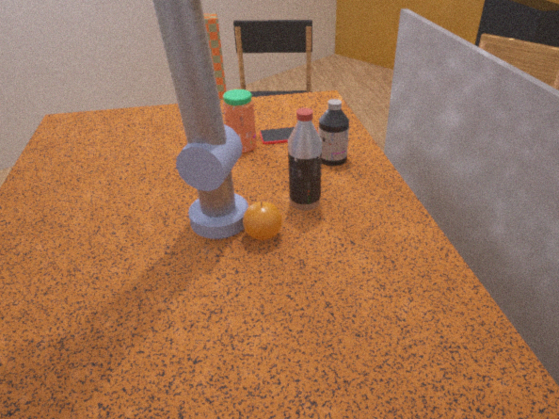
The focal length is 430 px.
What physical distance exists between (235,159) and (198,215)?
0.13 metres

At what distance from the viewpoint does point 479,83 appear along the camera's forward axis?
92.8 cm

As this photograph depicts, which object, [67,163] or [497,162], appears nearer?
[497,162]

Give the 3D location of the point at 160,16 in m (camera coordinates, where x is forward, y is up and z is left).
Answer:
(0.604, 0.264, 0.162)

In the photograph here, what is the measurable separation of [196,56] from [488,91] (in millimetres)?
630

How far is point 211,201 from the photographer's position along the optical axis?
2.544 feet

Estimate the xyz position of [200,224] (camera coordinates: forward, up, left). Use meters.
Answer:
(0.785, -0.027, 0.140)

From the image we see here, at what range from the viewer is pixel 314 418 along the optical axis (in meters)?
0.52

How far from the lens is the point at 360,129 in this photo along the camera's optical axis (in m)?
1.14

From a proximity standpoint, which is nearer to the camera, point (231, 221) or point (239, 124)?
point (231, 221)

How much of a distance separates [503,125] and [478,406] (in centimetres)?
58.6

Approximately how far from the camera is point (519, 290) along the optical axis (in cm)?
88.0

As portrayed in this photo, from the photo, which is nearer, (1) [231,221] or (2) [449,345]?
(2) [449,345]

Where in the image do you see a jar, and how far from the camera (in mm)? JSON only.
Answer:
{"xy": [241, 117], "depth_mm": 994}

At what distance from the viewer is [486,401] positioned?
1.717 ft

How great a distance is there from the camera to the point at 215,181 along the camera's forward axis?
0.73 m

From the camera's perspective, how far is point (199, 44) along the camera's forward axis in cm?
62.6

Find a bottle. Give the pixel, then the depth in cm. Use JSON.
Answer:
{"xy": [305, 163], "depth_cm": 79.5}

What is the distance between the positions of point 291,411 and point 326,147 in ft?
1.95
